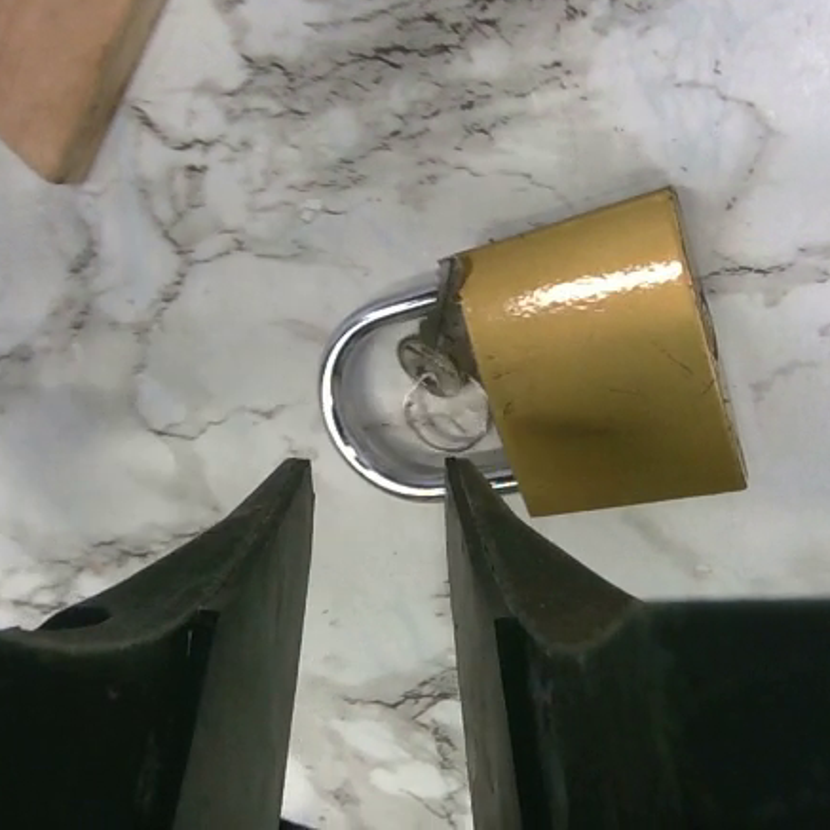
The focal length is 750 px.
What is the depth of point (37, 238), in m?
0.238
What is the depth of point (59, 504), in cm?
26.9
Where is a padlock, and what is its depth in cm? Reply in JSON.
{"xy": [580, 325], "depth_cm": 15.8}
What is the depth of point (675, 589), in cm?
18.5
